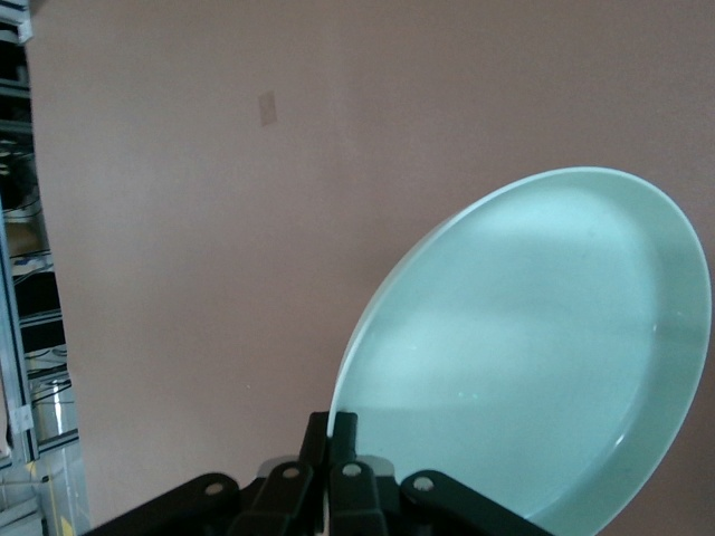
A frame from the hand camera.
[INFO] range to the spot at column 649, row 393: 7.4 inches
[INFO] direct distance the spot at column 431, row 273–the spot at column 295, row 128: 11.6 inches
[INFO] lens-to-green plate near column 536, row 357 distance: 6.8 inches
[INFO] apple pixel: no apple in view
